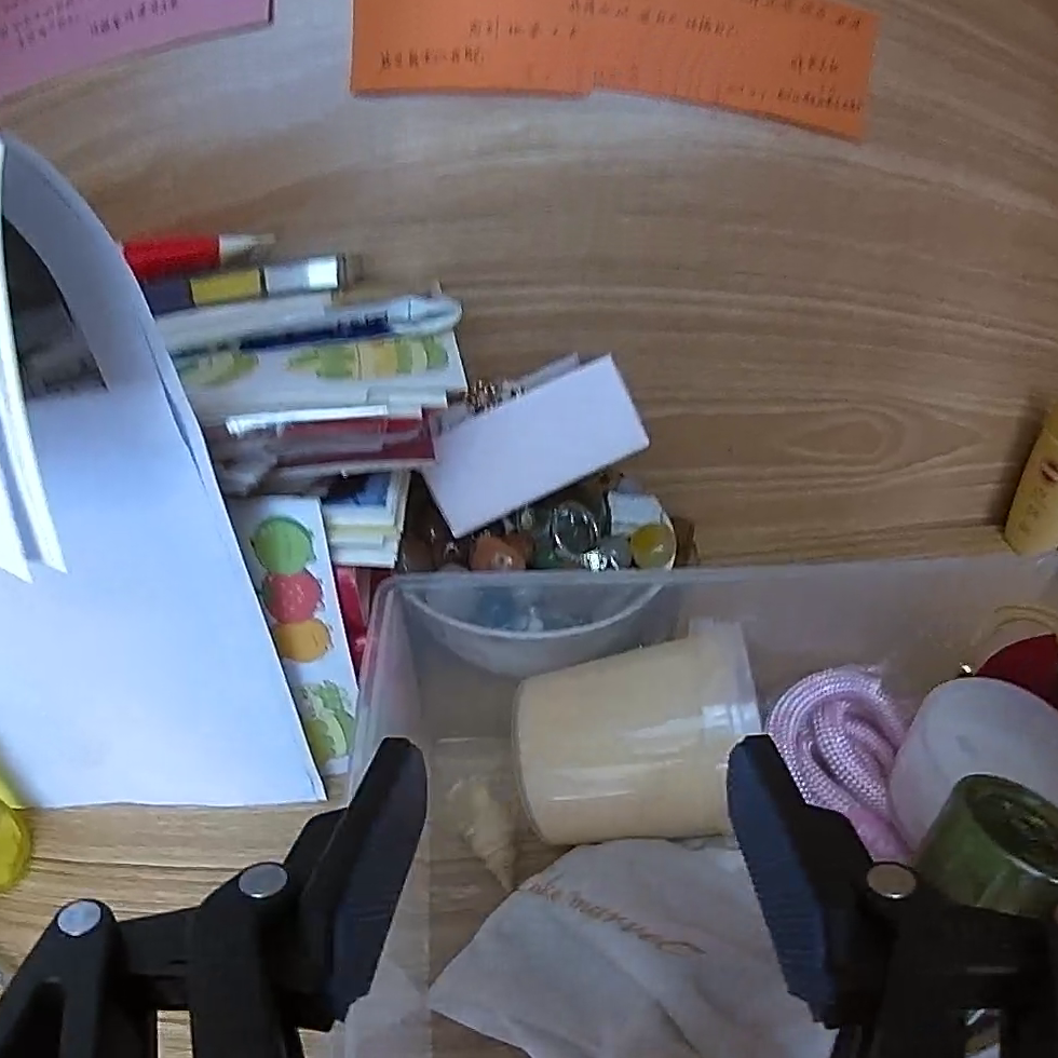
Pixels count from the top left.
I'd like to know the width of the cream jar at [635, 750]. Report lengths in metres. Format: JSON
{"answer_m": 0.067}

Which one is farther, camera-wise: the green jar at [1006, 849] or the cream jar at [635, 750]? Format: JSON
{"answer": "cream jar"}

How much distance lies between the white round tub at [989, 750] and the cream jar at [635, 750], point to point? Report lengths in metres. Format: JSON
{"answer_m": 0.111}

